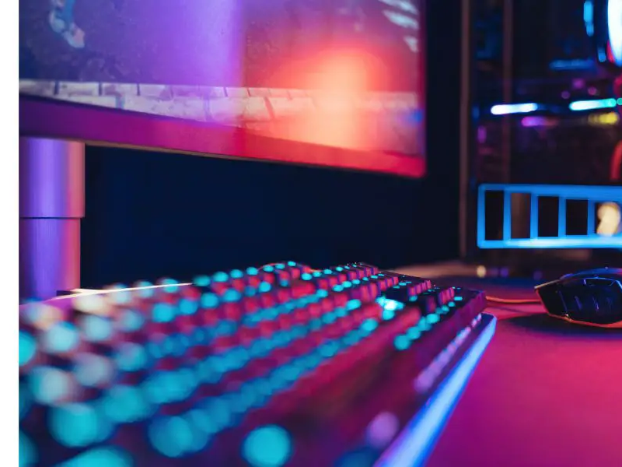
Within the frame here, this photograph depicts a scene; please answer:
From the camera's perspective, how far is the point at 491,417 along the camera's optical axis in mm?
354

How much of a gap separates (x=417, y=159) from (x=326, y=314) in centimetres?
74

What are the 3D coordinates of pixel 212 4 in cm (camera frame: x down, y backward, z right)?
(-24, -61, -10)

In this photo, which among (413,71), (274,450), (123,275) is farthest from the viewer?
(413,71)

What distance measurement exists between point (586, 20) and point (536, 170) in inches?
11.6

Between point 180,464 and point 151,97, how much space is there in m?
0.39

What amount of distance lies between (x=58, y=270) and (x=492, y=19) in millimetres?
1002

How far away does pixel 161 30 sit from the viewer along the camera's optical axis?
563 mm

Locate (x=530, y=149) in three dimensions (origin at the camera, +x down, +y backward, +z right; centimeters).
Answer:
(-17, -113, 44)

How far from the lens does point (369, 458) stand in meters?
0.26

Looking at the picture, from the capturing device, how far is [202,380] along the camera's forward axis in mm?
293

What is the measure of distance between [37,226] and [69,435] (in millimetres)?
263

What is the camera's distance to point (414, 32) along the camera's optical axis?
3.48ft

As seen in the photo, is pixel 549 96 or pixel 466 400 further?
pixel 549 96

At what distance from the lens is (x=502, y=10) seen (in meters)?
1.15

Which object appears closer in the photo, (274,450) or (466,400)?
(274,450)

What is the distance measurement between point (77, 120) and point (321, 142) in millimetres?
383

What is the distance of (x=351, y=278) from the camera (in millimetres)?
544

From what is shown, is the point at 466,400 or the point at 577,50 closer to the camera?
the point at 466,400

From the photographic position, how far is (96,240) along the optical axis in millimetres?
541

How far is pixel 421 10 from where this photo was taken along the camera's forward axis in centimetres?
108

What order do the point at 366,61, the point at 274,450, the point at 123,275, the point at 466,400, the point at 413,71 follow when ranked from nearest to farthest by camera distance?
1. the point at 274,450
2. the point at 466,400
3. the point at 123,275
4. the point at 366,61
5. the point at 413,71

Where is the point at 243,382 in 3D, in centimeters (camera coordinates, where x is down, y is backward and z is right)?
(7, -29, -3)
